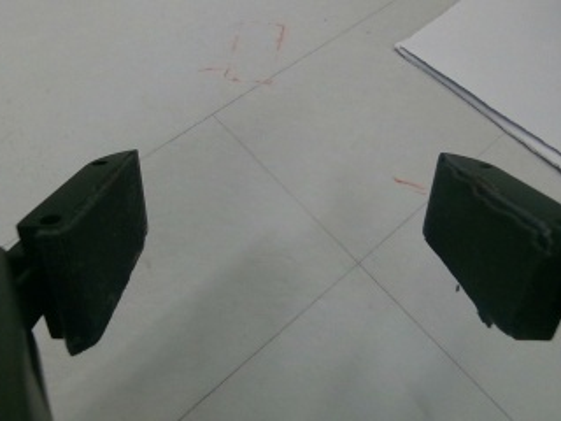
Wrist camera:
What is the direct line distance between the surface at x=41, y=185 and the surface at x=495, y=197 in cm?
Around 16.2 centimeters, point to point.
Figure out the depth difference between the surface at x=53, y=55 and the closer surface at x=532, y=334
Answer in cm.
Estimated 10.8 centimeters.
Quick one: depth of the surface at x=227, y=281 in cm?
It's 14.0 centimeters away.
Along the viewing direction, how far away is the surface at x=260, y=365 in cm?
The camera is 12.7 centimeters from the surface at x=260, y=365.
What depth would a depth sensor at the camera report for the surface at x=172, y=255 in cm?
The surface at x=172, y=255 sits about 14.3 centimeters away.
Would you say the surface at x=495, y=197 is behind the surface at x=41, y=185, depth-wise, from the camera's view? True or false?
False
